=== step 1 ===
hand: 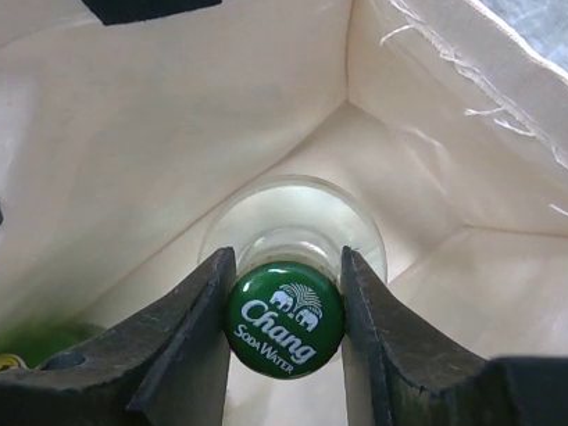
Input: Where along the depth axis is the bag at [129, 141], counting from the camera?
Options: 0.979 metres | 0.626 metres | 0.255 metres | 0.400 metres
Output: 0.255 metres
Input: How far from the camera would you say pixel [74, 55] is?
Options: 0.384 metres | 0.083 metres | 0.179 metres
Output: 0.179 metres
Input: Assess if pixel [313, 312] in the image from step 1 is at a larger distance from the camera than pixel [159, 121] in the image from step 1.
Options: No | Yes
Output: No
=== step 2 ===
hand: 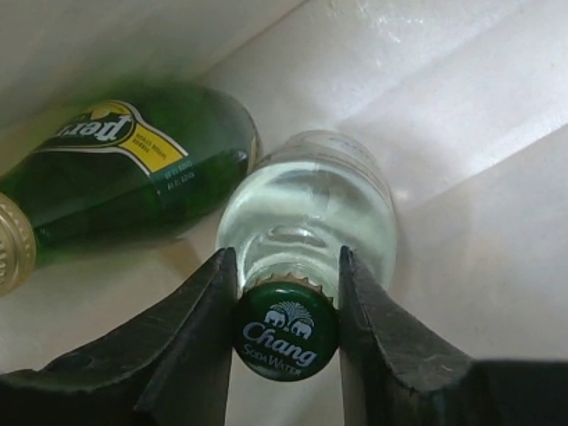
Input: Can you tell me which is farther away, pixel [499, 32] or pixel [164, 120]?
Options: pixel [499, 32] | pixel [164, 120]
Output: pixel [499, 32]
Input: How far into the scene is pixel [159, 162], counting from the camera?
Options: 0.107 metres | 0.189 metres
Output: 0.189 metres
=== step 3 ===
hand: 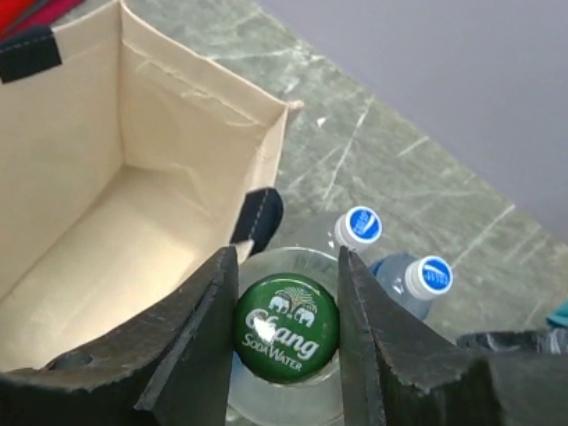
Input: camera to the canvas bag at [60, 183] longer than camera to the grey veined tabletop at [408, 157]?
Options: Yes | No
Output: No
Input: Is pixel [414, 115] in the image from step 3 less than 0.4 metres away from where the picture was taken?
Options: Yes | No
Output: No
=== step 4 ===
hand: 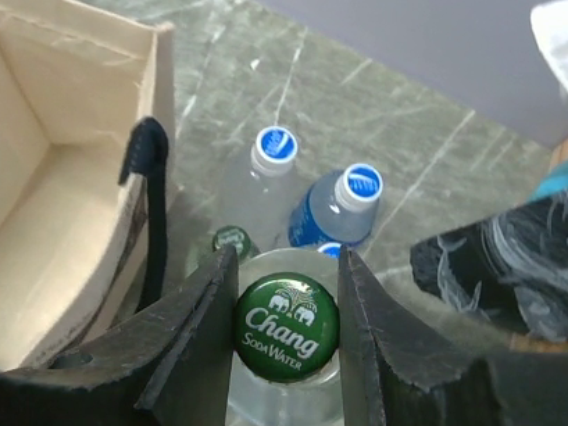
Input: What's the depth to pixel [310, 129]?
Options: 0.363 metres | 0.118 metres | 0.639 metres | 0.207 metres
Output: 0.639 metres
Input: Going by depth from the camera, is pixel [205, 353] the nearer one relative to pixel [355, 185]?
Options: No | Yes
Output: Yes
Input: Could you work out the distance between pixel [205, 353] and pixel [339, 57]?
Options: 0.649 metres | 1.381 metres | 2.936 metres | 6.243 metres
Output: 0.649 metres
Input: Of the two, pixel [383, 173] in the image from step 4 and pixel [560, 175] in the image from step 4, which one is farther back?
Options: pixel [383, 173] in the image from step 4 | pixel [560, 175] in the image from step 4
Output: pixel [383, 173] in the image from step 4
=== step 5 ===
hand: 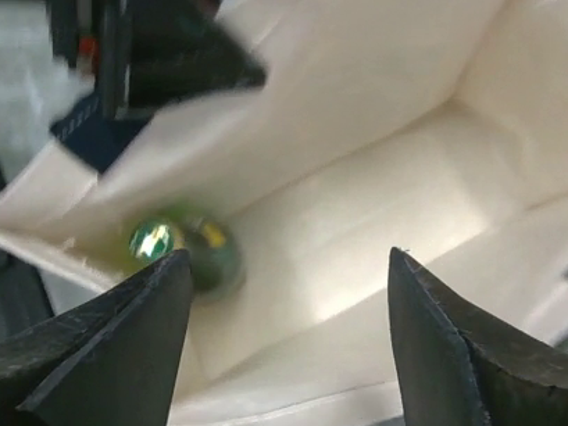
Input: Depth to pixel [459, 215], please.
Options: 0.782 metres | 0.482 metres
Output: 0.482 metres
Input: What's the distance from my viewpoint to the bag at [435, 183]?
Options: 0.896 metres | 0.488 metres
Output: 0.488 metres
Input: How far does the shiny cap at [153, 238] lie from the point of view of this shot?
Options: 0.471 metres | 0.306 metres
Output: 0.306 metres
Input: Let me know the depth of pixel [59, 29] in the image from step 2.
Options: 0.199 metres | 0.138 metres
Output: 0.138 metres
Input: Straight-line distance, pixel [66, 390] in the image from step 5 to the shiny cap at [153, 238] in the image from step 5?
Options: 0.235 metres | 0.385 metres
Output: 0.235 metres
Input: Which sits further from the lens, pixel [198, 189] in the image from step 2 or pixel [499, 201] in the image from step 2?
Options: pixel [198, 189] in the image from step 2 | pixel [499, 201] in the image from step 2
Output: pixel [499, 201] in the image from step 2
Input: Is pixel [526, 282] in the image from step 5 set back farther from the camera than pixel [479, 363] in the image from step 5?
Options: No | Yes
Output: Yes
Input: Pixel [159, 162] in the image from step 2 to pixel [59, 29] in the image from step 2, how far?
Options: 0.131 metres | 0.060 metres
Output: 0.060 metres
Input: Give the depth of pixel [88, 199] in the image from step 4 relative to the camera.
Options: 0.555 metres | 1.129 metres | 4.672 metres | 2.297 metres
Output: 0.555 metres
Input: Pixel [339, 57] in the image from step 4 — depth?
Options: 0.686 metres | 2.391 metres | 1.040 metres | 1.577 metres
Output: 0.686 metres
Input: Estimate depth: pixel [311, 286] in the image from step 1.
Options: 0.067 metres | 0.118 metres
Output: 0.118 metres
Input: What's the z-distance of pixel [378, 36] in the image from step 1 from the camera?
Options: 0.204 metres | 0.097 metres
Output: 0.204 metres
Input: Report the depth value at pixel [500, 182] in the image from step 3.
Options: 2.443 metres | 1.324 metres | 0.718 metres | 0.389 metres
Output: 0.718 metres
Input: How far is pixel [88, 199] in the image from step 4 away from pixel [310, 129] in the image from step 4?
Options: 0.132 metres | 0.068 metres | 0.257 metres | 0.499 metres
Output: 0.257 metres
